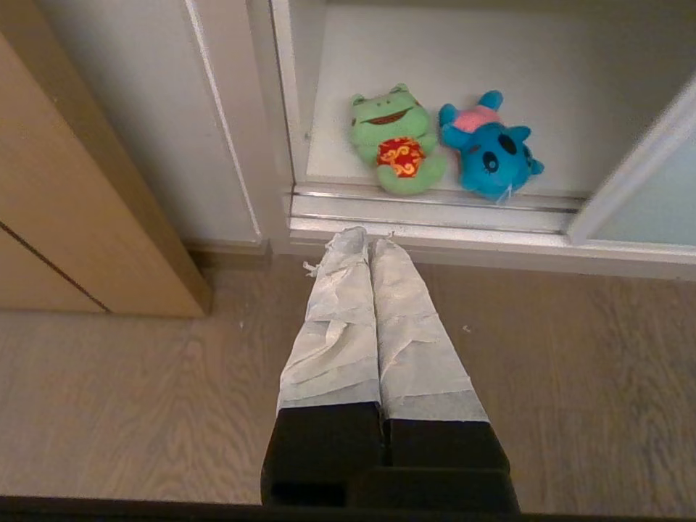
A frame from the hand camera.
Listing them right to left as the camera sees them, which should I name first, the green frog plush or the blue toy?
The blue toy.

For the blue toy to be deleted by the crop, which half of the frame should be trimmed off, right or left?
Right.

